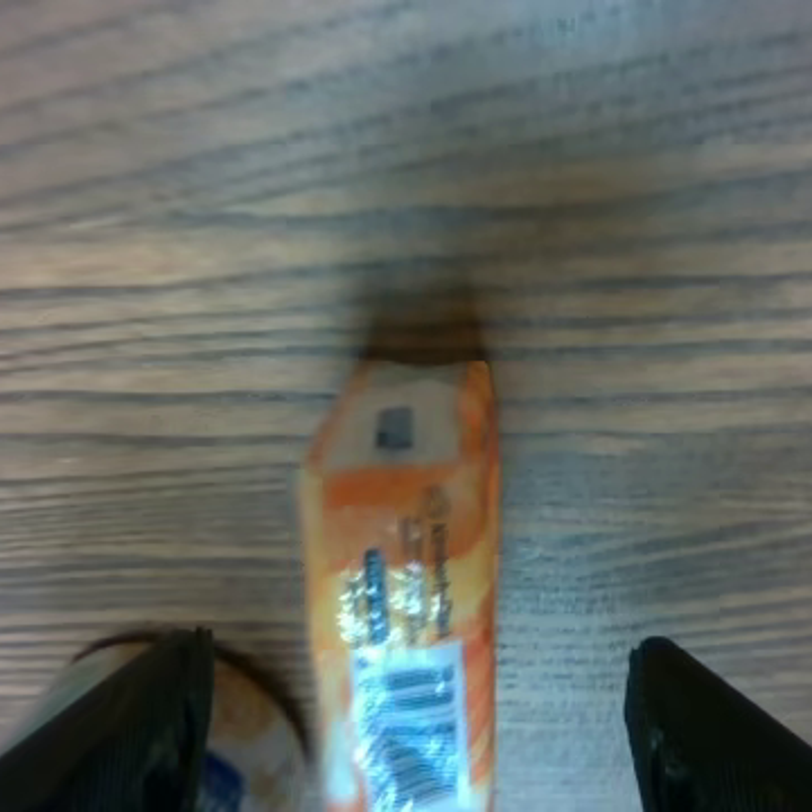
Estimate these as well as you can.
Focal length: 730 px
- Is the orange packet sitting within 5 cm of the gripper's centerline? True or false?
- true
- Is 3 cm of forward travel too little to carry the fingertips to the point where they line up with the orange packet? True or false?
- false
